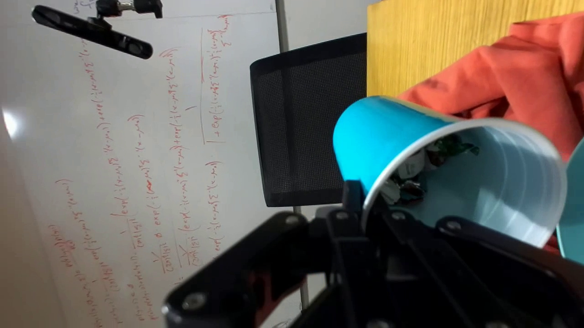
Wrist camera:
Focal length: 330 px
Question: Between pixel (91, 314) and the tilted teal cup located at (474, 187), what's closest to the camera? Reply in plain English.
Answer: Between pixel (91, 314) and the tilted teal cup located at (474, 187), the one more in the foreground is the tilted teal cup located at (474, 187).

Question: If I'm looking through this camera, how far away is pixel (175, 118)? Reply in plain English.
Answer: The camera sees pixel (175, 118) at a depth of 1.58 meters.

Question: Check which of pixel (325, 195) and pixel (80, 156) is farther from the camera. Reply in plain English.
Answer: Out of pixel (325, 195) and pixel (80, 156), the one further from the camera is pixel (80, 156).

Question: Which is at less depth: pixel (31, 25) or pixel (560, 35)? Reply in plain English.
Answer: Of pixel (31, 25) and pixel (560, 35), the camera is closer to pixel (560, 35).

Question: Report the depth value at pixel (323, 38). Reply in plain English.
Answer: From the lens, pixel (323, 38) is about 1.51 meters away.

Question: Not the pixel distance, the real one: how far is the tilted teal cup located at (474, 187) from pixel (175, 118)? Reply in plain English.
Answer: distance from the tilted teal cup located at (474, 187) to pixel (175, 118) is roughly 1.55 meters

